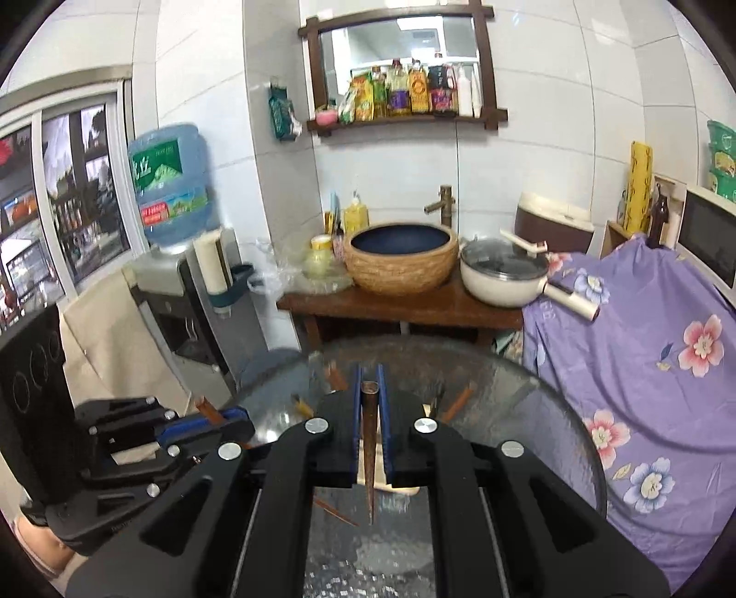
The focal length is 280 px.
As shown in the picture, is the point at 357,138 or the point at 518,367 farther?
the point at 357,138

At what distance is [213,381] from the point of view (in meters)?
0.949

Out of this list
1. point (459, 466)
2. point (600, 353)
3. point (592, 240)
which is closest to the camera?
point (459, 466)

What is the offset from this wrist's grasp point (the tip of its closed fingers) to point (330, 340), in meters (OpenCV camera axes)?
(-0.148, 0.135, 0.972)

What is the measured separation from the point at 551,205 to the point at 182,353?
1496 mm

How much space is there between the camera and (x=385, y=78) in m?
0.822

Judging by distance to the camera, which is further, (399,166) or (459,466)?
(399,166)

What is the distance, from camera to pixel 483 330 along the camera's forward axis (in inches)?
31.77

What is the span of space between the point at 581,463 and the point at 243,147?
1.185 meters

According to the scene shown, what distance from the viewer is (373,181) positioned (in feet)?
3.647

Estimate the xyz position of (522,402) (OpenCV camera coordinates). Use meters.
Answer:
(0.318, 0.217, 0.489)

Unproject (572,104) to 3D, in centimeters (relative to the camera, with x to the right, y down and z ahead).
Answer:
(80.6, -75.8, 68.7)

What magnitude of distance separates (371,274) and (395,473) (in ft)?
2.577

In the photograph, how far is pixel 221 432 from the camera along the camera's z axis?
0.127m

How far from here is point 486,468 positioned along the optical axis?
0.065m

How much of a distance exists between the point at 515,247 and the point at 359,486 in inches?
31.93

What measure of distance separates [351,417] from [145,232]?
3.357 feet

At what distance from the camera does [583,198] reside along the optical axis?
868 mm

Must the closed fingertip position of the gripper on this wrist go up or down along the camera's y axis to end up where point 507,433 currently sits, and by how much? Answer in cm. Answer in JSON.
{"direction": "down", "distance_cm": 21.9}

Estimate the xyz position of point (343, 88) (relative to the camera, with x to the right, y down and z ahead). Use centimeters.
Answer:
(-9.9, -86.7, 94.1)

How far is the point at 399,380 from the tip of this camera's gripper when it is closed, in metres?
0.494

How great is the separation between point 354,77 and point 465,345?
3.324 ft

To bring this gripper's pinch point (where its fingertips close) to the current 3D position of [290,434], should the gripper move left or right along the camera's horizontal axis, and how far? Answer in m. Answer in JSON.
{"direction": "left", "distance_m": 0.024}

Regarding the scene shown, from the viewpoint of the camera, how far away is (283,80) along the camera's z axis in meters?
0.797

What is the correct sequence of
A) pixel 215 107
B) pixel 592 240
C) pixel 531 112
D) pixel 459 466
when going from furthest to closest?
pixel 592 240, pixel 531 112, pixel 215 107, pixel 459 466

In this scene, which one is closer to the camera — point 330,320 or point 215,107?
point 215,107

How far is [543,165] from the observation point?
87.1 centimetres
